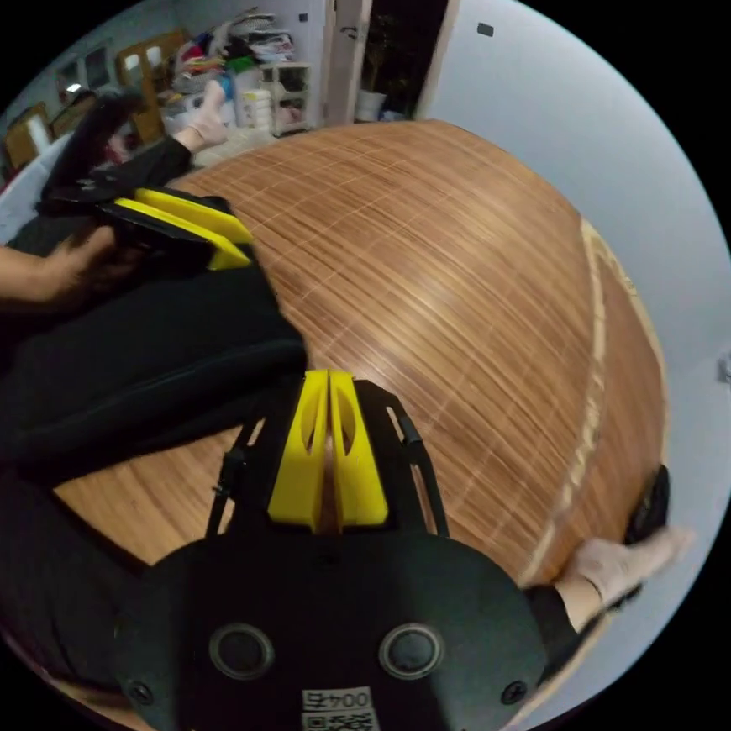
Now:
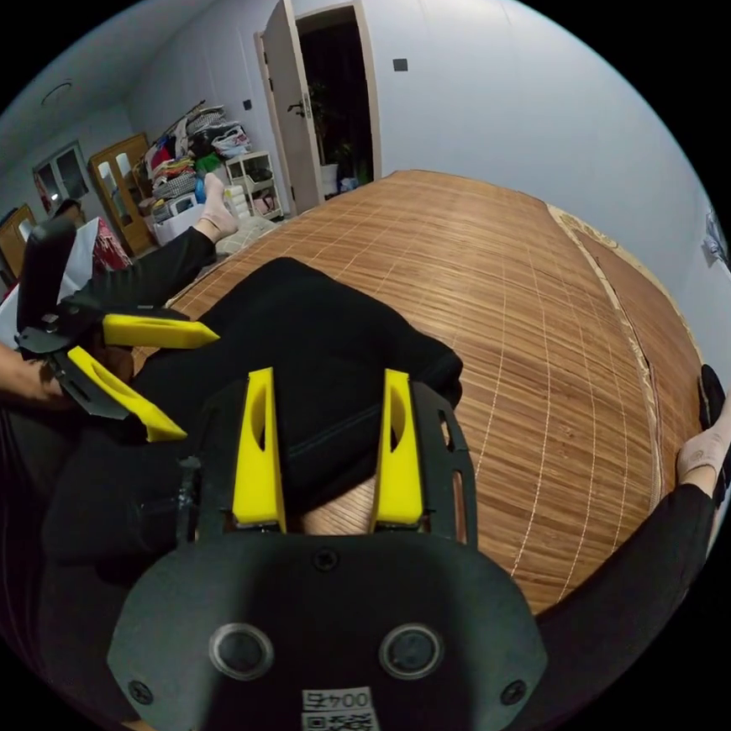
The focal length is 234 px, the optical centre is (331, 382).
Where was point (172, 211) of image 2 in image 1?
[187, 106]
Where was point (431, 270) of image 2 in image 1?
[380, 236]
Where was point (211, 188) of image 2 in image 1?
[209, 97]
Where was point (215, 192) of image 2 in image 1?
[212, 101]
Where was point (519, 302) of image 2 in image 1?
[469, 307]
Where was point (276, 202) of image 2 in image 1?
[303, 114]
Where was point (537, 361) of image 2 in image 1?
[441, 387]
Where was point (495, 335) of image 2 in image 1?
[405, 338]
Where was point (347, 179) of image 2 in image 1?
[391, 112]
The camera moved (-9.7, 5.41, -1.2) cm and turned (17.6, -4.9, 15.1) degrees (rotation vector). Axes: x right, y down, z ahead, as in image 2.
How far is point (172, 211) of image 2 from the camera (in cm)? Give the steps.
Match in image 1: (187, 106)
Lens distortion: too large to triangulate
Estimated depth ≈ 142.3 cm
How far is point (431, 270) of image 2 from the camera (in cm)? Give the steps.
Match in image 1: (380, 236)
Lens distortion: too large to triangulate
Estimated depth ≈ 29.1 cm
